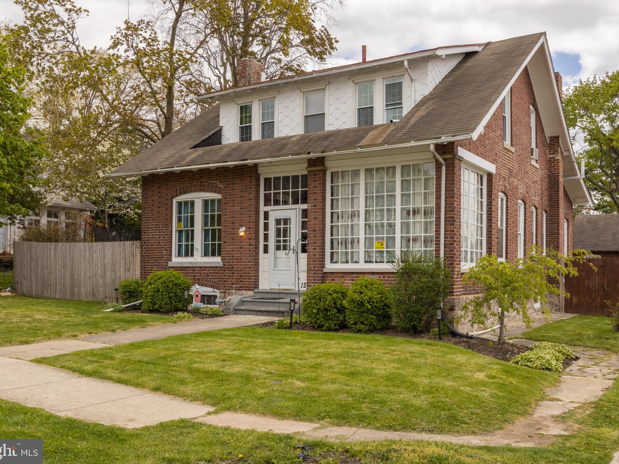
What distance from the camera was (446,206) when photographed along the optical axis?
12462 mm

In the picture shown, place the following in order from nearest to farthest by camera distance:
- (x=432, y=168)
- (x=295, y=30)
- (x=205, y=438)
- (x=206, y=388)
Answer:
1. (x=205, y=438)
2. (x=206, y=388)
3. (x=432, y=168)
4. (x=295, y=30)

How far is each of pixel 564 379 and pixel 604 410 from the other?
2155mm

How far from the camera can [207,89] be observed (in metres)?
28.4

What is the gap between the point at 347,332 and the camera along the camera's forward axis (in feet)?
39.5

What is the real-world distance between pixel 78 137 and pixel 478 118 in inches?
736

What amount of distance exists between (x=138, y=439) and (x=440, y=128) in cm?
915

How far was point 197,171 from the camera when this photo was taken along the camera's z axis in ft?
54.8

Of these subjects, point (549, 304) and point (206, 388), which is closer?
point (206, 388)

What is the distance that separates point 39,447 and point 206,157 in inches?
481

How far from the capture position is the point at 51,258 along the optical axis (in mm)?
19906

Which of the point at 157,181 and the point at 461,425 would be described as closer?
the point at 461,425

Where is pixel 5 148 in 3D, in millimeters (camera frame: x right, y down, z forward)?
(-11213, -3097, 21635)

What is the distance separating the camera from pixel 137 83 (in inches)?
1217

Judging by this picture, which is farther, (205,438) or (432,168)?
(432,168)

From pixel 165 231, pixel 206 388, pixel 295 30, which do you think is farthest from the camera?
pixel 295 30

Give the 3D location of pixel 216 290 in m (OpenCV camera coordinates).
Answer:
(-2.54, 1.60, 16.00)

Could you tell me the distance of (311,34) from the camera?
27438 millimetres

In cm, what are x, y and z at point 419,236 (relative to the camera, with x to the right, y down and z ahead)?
(245, 9, 1290)

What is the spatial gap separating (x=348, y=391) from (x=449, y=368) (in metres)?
2.13

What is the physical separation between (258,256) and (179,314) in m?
2.64

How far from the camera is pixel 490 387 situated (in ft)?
25.3

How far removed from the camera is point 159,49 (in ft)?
80.4
